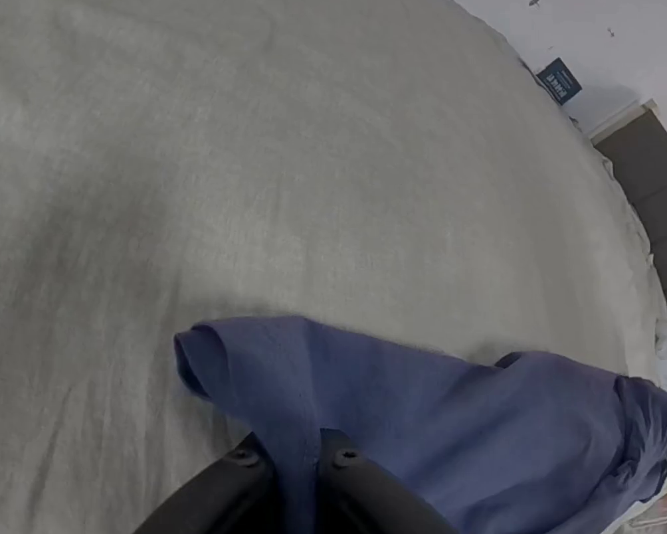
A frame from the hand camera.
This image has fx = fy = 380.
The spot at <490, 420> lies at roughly 180 millimeters from the camera.
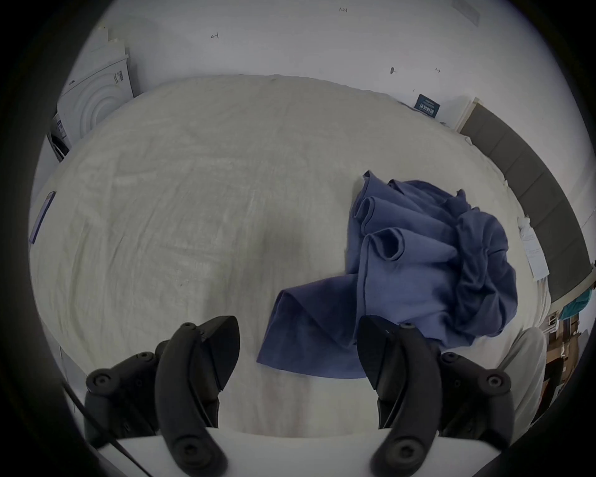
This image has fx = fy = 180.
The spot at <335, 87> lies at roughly 550 millimeters from the camera.
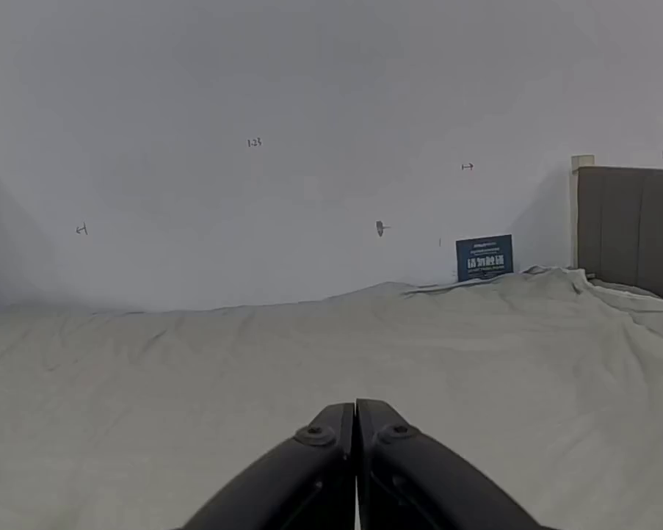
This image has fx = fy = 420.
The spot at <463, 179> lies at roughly 1165 millimeters from the camera.
